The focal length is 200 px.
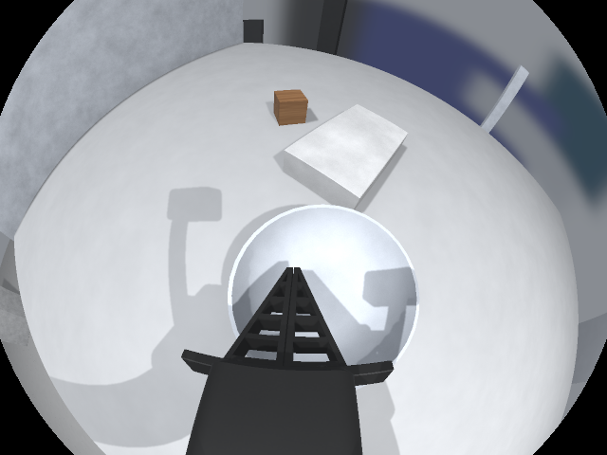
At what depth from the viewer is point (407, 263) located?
0.151 m

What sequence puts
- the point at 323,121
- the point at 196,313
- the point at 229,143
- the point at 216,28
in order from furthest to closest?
the point at 216,28 > the point at 323,121 > the point at 229,143 > the point at 196,313

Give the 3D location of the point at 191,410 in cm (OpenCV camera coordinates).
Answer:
(-10.0, 16.3, 10.4)

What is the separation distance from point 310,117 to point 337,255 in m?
0.235

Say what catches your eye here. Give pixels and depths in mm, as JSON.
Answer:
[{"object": "box", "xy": [344, 155], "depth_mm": 204}, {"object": "cube", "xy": [290, 107], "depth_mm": 251}, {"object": "bowl", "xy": [339, 278], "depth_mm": 175}]

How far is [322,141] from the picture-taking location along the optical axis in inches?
8.33

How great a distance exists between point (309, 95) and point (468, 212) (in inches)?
13.92

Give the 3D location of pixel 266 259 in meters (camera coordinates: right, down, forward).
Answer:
(-0.030, 0.026, 0.163)

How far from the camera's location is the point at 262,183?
220 mm

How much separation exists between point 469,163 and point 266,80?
0.480 metres

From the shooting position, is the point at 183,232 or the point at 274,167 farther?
the point at 274,167

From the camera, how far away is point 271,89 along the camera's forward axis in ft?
1.104

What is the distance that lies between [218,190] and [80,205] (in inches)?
10.51

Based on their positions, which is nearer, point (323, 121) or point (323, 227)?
point (323, 227)

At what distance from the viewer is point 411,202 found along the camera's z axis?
23.2cm

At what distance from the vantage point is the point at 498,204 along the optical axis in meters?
0.269

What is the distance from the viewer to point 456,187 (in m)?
0.264

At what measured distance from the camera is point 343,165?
0.197 metres
